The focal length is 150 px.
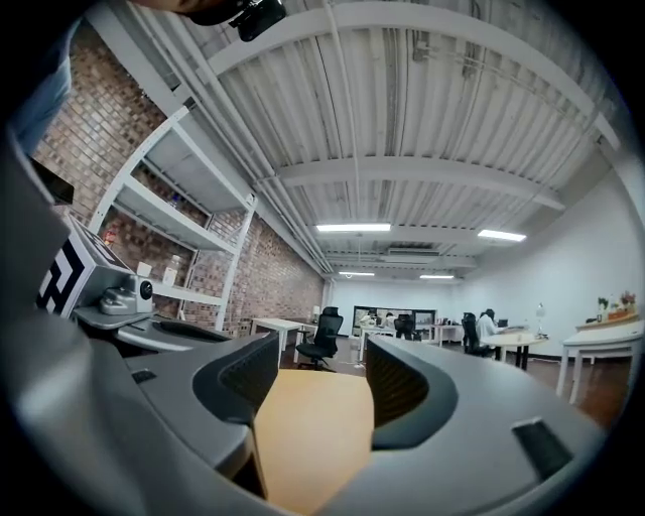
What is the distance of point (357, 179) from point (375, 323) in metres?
2.749

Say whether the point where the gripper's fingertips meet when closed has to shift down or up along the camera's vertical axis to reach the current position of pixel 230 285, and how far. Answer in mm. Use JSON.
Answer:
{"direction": "down", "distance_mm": 156}

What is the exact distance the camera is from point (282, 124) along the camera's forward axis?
1330mm

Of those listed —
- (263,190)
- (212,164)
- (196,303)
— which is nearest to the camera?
(212,164)

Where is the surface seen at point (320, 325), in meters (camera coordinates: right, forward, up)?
(-0.011, 2.420, -1.112)

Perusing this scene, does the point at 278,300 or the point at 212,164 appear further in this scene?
the point at 278,300

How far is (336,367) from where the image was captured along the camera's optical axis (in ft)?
7.491

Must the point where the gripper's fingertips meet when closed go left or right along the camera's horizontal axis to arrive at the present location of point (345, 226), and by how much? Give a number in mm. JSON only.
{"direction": "right", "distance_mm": 352}

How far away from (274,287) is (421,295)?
3.952 metres

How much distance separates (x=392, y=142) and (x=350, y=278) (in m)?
3.771

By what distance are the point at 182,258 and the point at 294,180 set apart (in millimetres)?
1532

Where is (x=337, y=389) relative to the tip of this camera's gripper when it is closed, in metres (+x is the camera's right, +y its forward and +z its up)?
(0.073, 0.420, -0.502)

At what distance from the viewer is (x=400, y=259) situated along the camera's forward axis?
3.590 meters

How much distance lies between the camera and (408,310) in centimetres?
386.0

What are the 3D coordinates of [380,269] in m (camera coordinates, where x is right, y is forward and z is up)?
(1.763, 4.387, -0.334)

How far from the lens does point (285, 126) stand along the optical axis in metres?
1.351

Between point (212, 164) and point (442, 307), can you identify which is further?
point (442, 307)

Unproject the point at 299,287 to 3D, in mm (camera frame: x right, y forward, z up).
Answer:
(-536, 3676, -720)

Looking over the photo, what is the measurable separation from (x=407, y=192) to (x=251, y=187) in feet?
7.506

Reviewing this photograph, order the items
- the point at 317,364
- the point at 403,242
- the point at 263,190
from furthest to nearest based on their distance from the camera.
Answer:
the point at 403,242 → the point at 317,364 → the point at 263,190

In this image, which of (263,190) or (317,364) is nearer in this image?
(263,190)

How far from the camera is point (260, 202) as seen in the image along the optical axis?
2132 mm

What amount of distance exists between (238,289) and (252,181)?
1.501 m

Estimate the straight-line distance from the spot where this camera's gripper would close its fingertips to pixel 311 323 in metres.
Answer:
3.166

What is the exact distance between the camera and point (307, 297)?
13.790ft

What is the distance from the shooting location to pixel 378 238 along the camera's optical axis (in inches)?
114.90

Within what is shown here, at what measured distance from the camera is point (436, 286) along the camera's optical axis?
3775 mm
